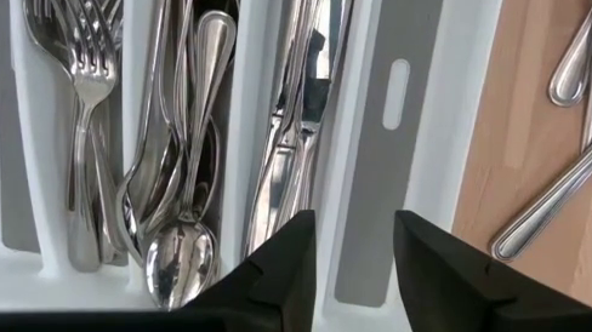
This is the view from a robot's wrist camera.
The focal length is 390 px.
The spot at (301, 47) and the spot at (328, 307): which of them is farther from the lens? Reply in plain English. Comparing the spot at (301, 47) with the spot at (328, 307), the object at greater depth is the spot at (328, 307).
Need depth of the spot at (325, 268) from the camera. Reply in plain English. Seen from the camera, the spot at (325, 268) lies at a depth of 25.5 centimeters.
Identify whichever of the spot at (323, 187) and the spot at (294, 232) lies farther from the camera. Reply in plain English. Depth comparison of the spot at (323, 187) and the spot at (294, 232): the farther is the spot at (323, 187).
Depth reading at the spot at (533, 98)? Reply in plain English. Measured from the camera, the spot at (533, 98) is 23.4 centimeters away.
